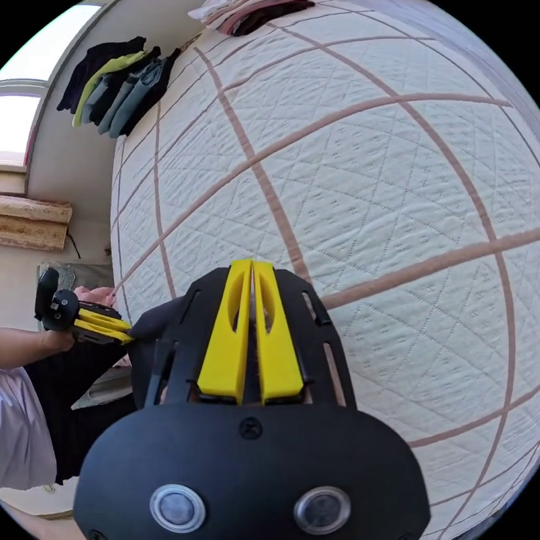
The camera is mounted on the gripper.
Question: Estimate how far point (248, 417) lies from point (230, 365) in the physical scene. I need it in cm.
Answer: 2.2 cm

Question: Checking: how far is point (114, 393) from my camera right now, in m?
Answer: 0.736 m

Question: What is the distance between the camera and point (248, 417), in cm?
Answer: 4.3 cm

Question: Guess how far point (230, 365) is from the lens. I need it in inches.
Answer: 2.4 in

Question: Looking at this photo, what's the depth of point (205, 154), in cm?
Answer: 22.2 cm

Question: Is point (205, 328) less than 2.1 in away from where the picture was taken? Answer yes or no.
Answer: no

